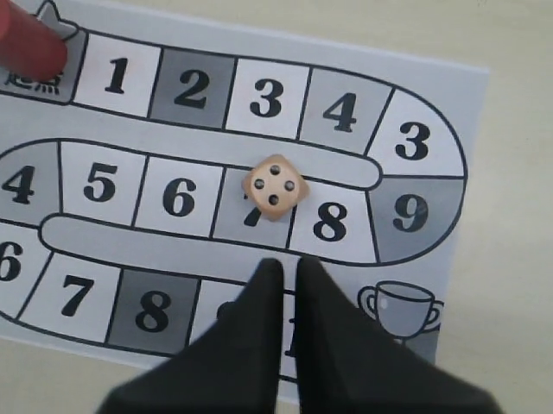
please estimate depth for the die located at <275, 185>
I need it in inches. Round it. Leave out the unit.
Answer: 9
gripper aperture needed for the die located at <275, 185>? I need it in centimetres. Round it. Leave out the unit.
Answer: 3
